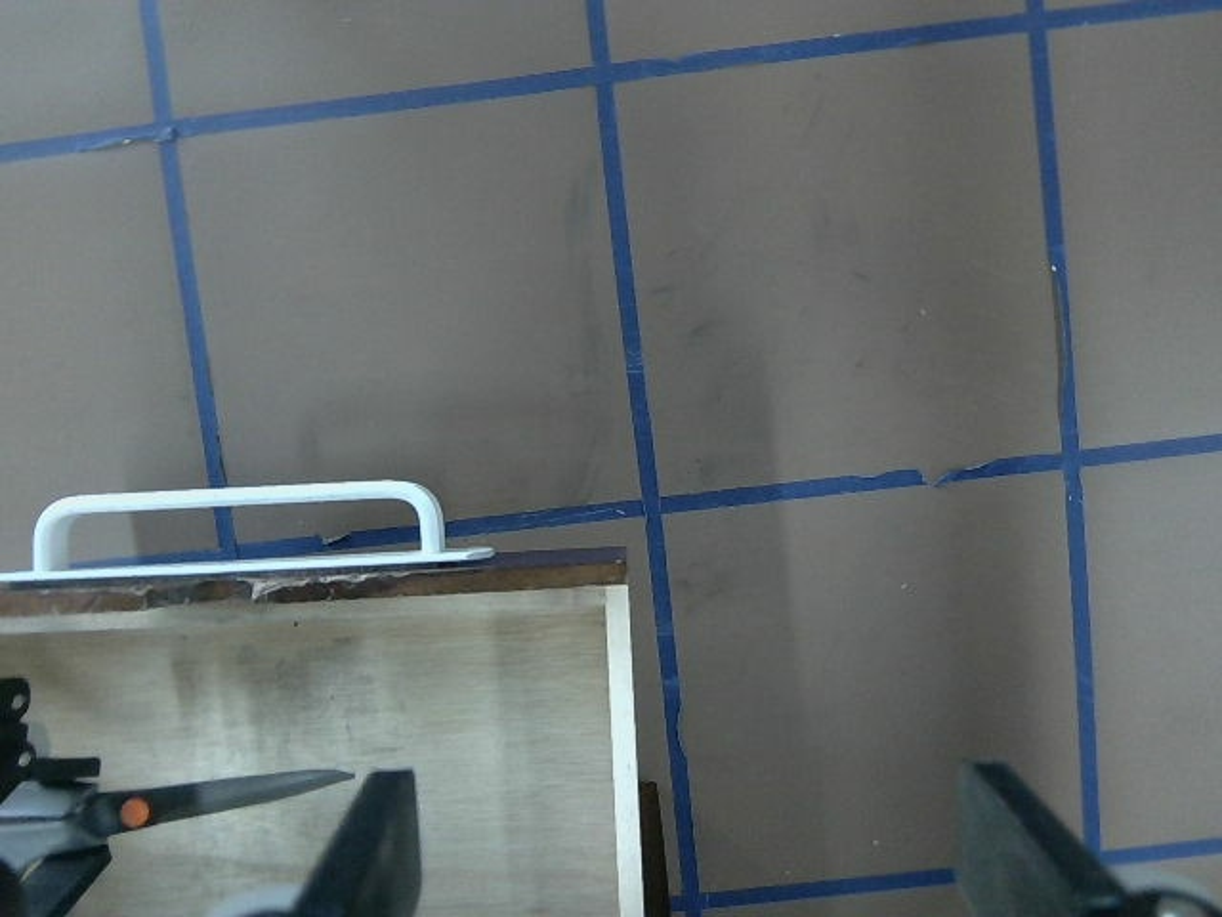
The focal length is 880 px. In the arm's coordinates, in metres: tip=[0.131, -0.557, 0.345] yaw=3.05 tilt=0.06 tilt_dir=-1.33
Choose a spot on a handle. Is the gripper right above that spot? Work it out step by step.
Handle: at (52, 526)
Going straight down, the gripper lands at: (650, 538)
Gap right in the image: about -0.243 m
Gap up in the image: about 0.029 m
Image right, in the arm's axes = (cos(yaw), sin(yaw)) = (cos(3.05), sin(3.05)) = (-0.996, 0.091)
Image up, in the arm's axes = (-sin(yaw), cos(yaw)) = (-0.091, -0.996)
Move = gap right * image right + gap up * image up = -0.243 * (-0.996, 0.091) + 0.029 * (-0.091, -0.996) = (0.239, -0.051) m
Goal = tip + move = (0.131, -0.557) + (0.239, -0.051) = (0.370, -0.608) m
Distance to move = sqrt(0.239^2 + (-0.051)^2) = 0.244 m
Lined up (within 0.02 m)? 0.244 >= 0.02, so no
